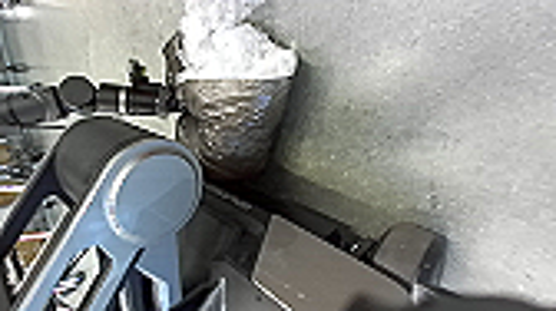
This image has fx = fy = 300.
How far apart are the floor located at (x=415, y=107) and the trash bag located at (x=233, y=124) in real space, point to point (centimetres)?
About 29.6 cm.
How far apart are the point at (x=382, y=133) and the point at (x=547, y=100) in real space, point to point (centimetres)?
About 19.9 cm.
How far apart are the point at (x=521, y=71) and the point at (x=269, y=147) in real space, point to point (centimetres)?
About 39.8 cm.
How far apart are the point at (x=256, y=163) and the point at (x=114, y=71) in real space, point to point (centimetres)?
About 81.9 cm.
Which sits closer to the camera, the point at (x=521, y=71) or the floor located at (x=415, y=107), in this frame?
The point at (x=521, y=71).
Pick the nearer of the trash bag located at (x=233, y=124) and the point at (x=392, y=276).
The point at (x=392, y=276).
How far into the scene is the point at (x=114, y=71), counting from the camera (centimetres)?
About 109.9 cm.
